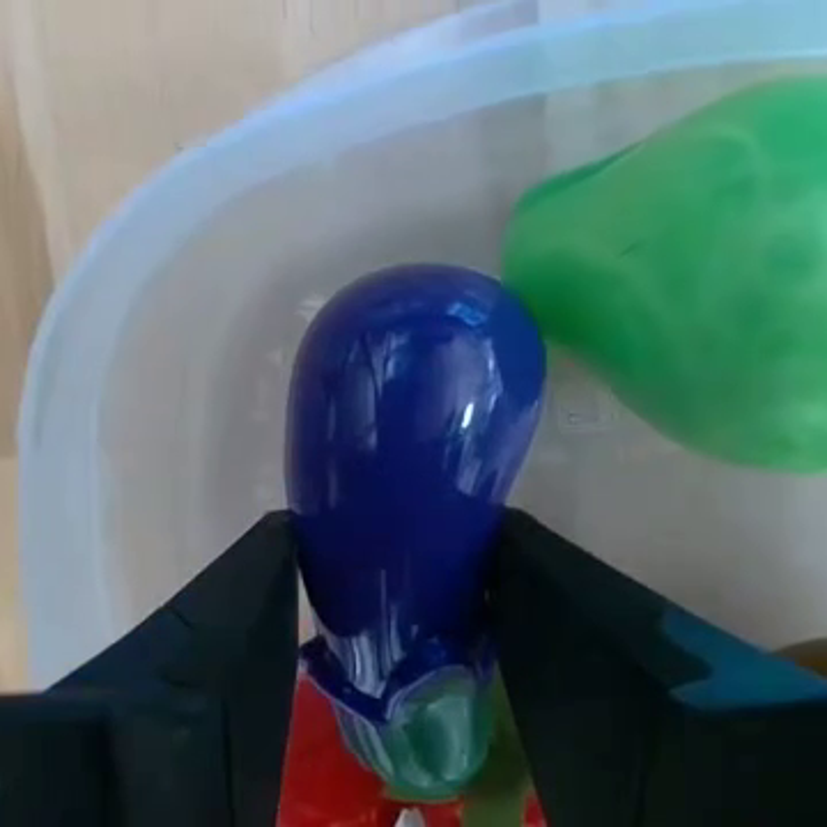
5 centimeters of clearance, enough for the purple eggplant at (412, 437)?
yep

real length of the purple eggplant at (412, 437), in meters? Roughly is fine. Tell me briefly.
The longest side of the purple eggplant at (412, 437) is approximately 0.07 meters.

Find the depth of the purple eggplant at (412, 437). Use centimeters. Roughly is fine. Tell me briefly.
The purple eggplant at (412, 437) lies at roughly 9 centimeters from the camera.

